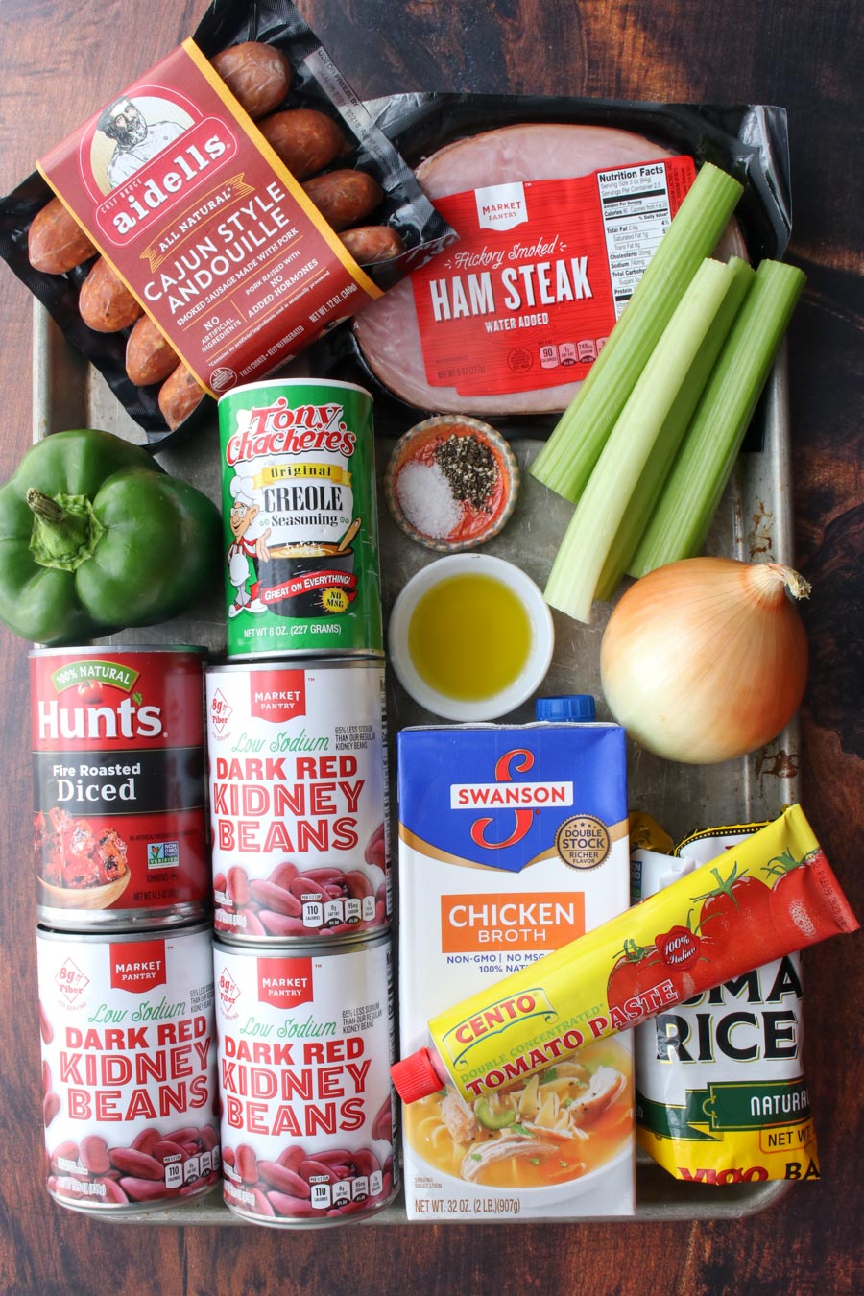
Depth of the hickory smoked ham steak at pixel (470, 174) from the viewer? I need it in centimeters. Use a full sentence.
Measured from the camera, the hickory smoked ham steak at pixel (470, 174) is 54.4 cm away.
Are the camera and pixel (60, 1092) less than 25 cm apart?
no
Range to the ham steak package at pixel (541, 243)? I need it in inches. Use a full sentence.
The ham steak package at pixel (541, 243) sits 21.4 in from the camera.
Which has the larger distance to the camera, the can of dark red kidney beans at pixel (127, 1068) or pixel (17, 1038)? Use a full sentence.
For the can of dark red kidney beans at pixel (127, 1068) versus pixel (17, 1038), the deeper object is pixel (17, 1038).
